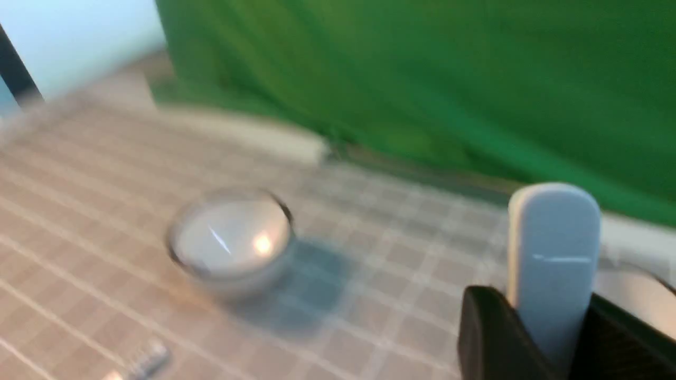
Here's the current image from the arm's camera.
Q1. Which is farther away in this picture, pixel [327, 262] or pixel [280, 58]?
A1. pixel [280, 58]

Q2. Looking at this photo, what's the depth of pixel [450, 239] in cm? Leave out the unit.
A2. 45.1

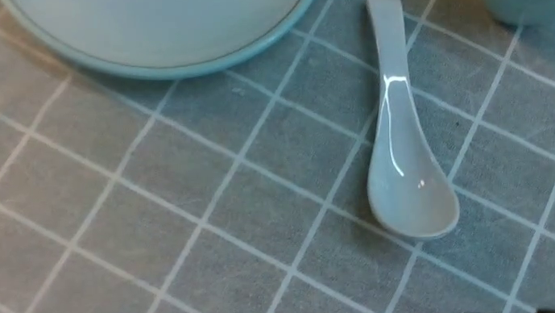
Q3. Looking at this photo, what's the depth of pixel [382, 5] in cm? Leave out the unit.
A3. 38.6

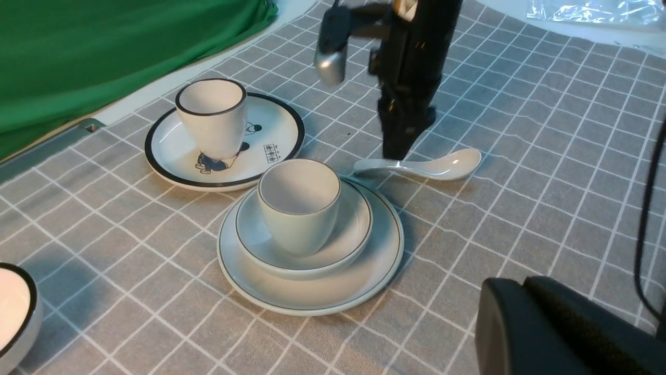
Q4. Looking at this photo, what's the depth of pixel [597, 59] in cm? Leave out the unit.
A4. 74.3

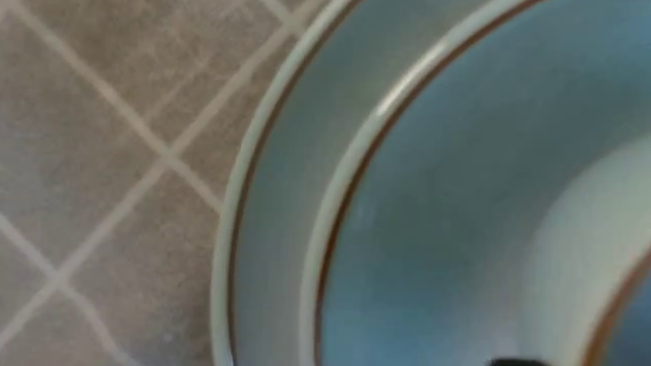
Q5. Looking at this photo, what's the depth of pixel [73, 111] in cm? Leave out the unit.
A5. 19.7

